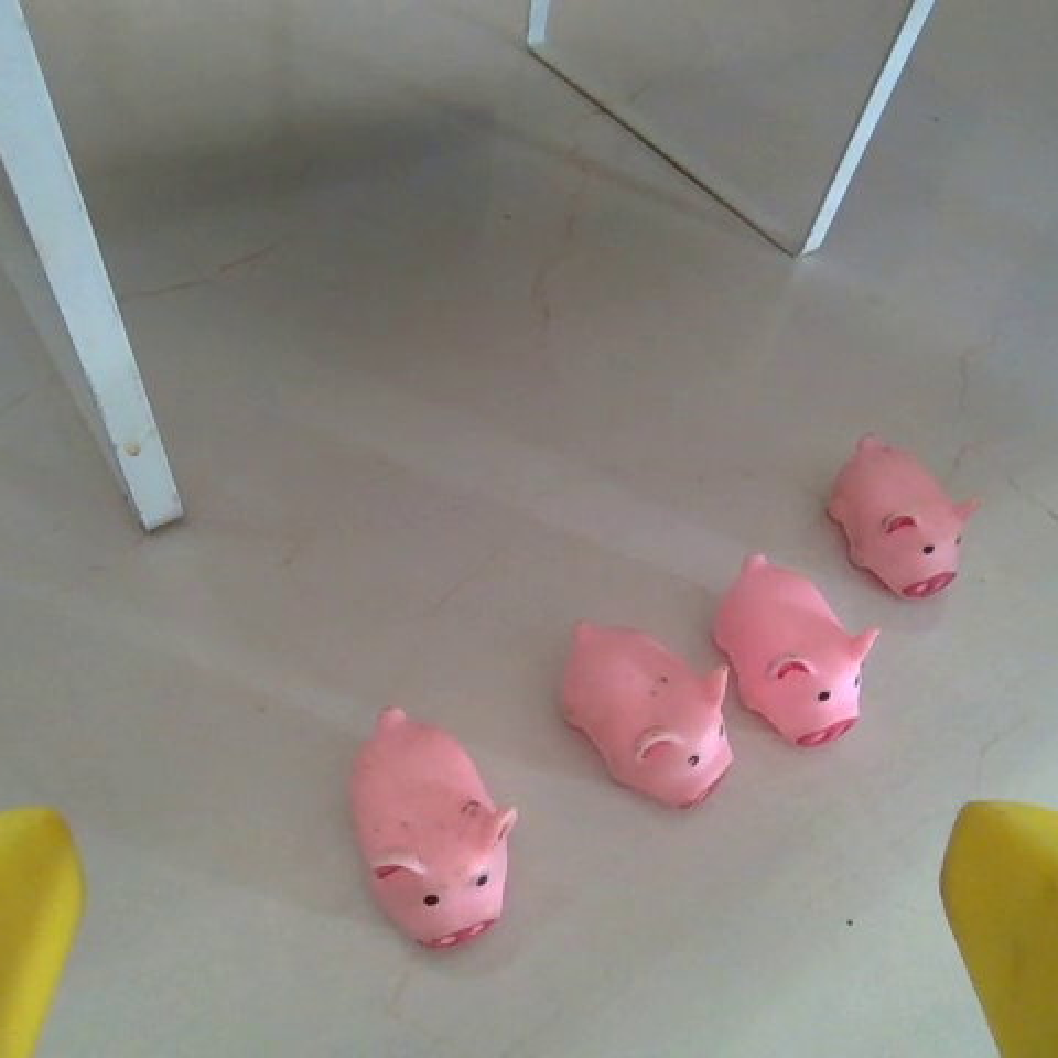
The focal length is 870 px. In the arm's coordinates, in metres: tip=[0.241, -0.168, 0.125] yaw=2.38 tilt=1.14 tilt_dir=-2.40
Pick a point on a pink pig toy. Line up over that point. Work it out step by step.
Pink pig toy: at (653, 717)
Where the gripper would land: (443, 1036)
Error right in the image ≈ 0.045 m
Error up in the image ≈ 0.063 m
Image right, in the arm's axes = (cos(yaw), sin(yaw)) = (cos(2.38), sin(2.38)) = (-0.724, 0.690)
Image up, in the arm's axes = (-sin(yaw), cos(yaw)) = (-0.690, -0.724)
Move = error right × image right + error up × image up = 0.045 × (-0.724, 0.690) + 0.063 × (-0.690, -0.724) = (-0.076, -0.015) m
New position = tip + move = (0.241, -0.168) + (-0.076, -0.015) = (0.165, -0.183) m
Length of the move = √((-0.076)² + (-0.015)²) = 0.077 m
Lined up before moving (within 0.02 m)? 0.077 ≥ 0.02, so no
